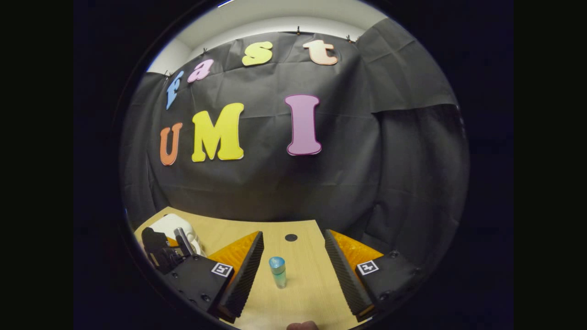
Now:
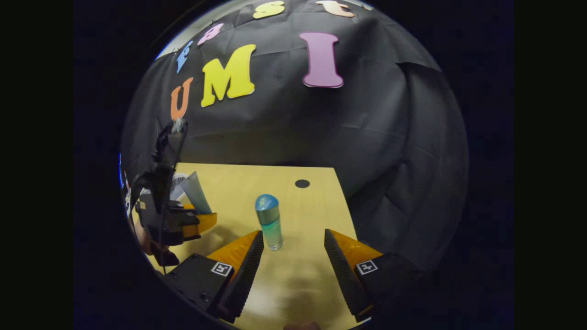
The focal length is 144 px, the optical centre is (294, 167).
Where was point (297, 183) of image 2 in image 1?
[286, 237]
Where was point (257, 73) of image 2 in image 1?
[245, 138]
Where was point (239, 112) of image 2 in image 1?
[230, 175]
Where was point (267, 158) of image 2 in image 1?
[257, 215]
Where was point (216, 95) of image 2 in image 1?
[207, 153]
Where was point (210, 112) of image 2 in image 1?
[201, 169]
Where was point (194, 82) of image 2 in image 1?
[183, 130]
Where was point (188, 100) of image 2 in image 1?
[178, 148]
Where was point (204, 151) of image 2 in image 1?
[197, 205]
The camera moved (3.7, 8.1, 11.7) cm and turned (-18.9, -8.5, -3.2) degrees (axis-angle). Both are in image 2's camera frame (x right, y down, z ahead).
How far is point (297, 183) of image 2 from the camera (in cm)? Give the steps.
Same point in image 1: (286, 237)
Lens distortion: too large to triangulate
Estimated depth ≈ 55.2 cm
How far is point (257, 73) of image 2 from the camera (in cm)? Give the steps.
Same point in image 1: (245, 138)
Lens distortion: too large to triangulate
Estimated depth ≈ 49.6 cm
